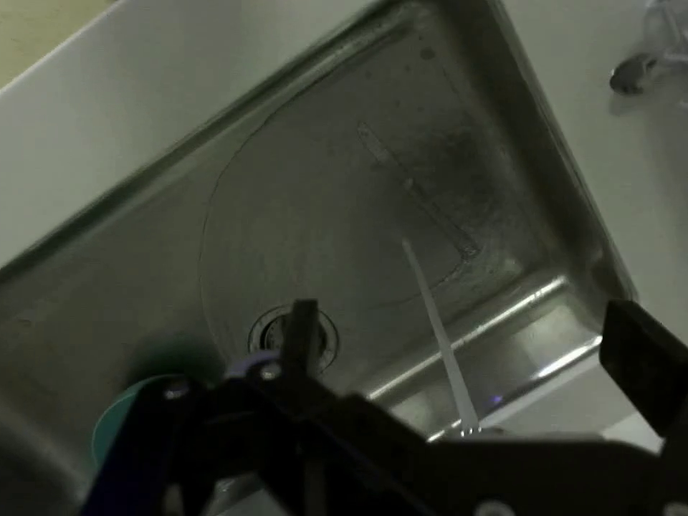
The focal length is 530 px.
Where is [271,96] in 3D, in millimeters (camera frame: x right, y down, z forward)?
(-73, -163, 531)

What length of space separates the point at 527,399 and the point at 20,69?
1.480 meters

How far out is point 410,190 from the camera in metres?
0.616

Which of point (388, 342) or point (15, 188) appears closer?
point (15, 188)

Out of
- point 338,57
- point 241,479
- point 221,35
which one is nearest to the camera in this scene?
point 221,35

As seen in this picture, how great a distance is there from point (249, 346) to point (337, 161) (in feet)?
0.870

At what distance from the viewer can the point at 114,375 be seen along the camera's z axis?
26.40 inches

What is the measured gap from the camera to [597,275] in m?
0.594

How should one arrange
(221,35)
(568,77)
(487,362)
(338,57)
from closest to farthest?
(221,35) < (568,77) < (338,57) < (487,362)

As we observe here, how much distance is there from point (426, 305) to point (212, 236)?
281 mm

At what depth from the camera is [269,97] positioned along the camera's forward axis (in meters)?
0.532

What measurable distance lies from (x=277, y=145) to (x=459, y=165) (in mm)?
208

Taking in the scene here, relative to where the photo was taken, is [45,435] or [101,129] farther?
[45,435]

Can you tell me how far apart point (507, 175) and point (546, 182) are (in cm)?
6.3

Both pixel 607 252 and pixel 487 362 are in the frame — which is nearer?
pixel 607 252

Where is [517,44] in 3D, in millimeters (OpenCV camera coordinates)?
(140, -172, 420)

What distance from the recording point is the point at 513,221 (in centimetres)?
64.2

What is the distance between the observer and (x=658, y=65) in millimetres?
431

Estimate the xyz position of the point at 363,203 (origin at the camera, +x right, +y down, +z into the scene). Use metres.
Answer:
(0.023, -0.064, 0.616)

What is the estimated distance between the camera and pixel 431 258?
65.6 centimetres

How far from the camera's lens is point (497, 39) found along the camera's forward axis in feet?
1.412

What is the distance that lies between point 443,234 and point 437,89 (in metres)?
0.177

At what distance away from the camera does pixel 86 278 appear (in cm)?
61.6
